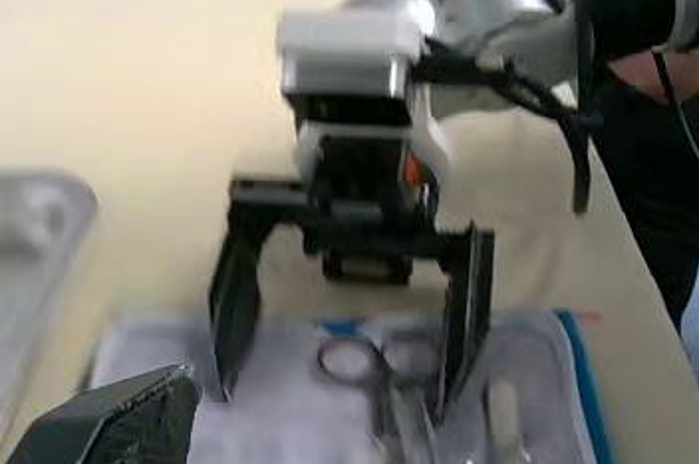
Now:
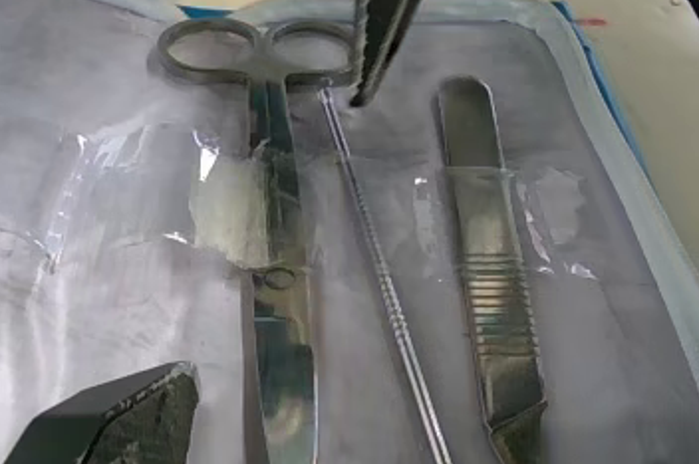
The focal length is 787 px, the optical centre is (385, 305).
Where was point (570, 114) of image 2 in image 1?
[566, 402]
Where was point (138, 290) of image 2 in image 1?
out of view
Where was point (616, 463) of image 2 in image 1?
out of view
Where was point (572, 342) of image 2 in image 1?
out of view
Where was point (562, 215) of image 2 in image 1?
out of view
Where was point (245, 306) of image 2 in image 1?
out of view
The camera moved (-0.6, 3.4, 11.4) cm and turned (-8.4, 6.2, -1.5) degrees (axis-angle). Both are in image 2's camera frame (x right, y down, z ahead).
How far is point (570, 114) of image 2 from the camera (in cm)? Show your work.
Same point in image 1: (566, 402)
Lens distortion: small
With the camera's turn undone = (566, 402) rotated by (8.4, -6.2, 1.5) degrees = (476, 289)
Shift in y = 289 - 114 = 175 px
Pixels from centre = 289 - 305 = -16 px
Depth = (focal length × move down - pixels from centre × move ahead) / shift = (787 × 3.4 - (-16) × 11.4) / 175 = (2675.8 - (-182.4)) / 175 = 2858.2 / 175 = 16.3 cm
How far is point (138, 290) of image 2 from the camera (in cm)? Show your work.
Same point in image 1: out of view, so can't triangulate
Depth ≈ 12.0 cm
